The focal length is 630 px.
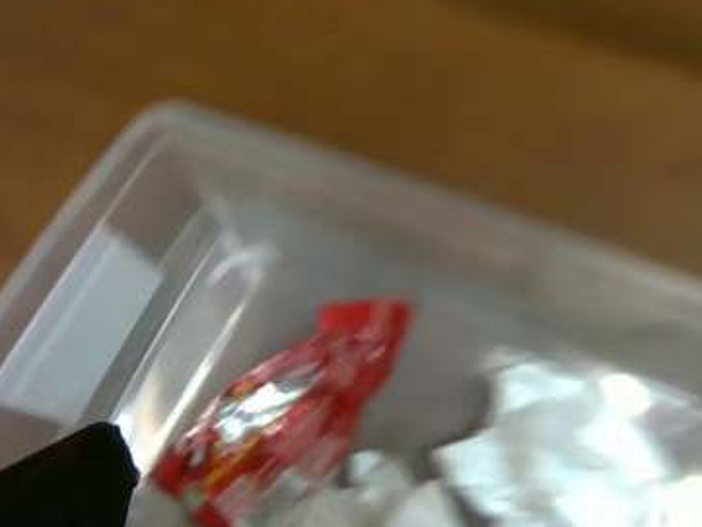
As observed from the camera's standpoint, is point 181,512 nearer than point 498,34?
Yes

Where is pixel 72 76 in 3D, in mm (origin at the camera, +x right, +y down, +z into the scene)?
(-183, -125, 440)

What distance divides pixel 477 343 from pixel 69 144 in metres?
0.284

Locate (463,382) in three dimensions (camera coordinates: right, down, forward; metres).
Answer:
(0.059, 0.061, 0.324)

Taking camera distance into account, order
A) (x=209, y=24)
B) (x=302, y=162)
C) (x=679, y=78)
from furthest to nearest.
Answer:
(x=209, y=24)
(x=679, y=78)
(x=302, y=162)

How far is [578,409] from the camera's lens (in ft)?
0.916

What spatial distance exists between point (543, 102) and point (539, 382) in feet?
0.616

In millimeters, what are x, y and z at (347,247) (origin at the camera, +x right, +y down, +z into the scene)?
(-1, -9, 356)

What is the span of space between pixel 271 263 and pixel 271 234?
0.017 m

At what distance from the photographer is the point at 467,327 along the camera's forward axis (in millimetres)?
333

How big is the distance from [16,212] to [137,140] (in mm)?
159

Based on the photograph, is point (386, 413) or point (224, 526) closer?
point (224, 526)

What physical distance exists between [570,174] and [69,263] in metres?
0.266

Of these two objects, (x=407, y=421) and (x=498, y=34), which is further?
(x=498, y=34)

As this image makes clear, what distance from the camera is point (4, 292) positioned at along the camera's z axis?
0.266m

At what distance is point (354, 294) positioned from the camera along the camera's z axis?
0.349 m

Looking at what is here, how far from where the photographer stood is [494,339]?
32.9 cm

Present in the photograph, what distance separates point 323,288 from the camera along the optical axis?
35.4cm

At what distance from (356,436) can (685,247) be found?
208 mm

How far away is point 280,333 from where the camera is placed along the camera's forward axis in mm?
348

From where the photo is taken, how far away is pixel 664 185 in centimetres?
35.1

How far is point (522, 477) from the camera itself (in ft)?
0.894

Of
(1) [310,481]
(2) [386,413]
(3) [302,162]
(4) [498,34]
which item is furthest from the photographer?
(4) [498,34]
